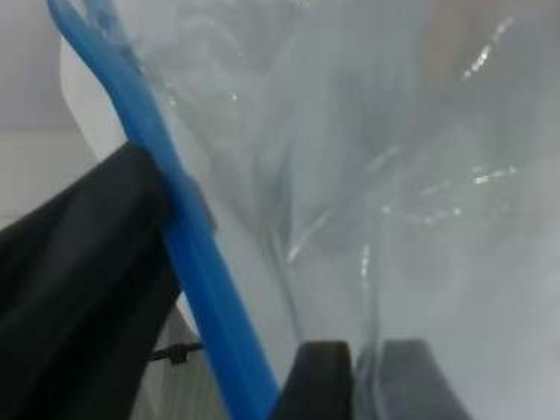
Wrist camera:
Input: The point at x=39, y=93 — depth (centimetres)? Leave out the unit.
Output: 102.3
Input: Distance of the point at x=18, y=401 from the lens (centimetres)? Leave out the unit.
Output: 10.9
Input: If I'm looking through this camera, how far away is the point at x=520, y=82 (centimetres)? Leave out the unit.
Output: 29.3
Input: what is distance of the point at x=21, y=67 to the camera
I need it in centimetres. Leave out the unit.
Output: 99.2
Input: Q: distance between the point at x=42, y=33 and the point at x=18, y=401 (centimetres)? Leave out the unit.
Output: 91.0
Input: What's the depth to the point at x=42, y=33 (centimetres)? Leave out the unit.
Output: 96.7
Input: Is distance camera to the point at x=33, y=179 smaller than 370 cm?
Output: yes
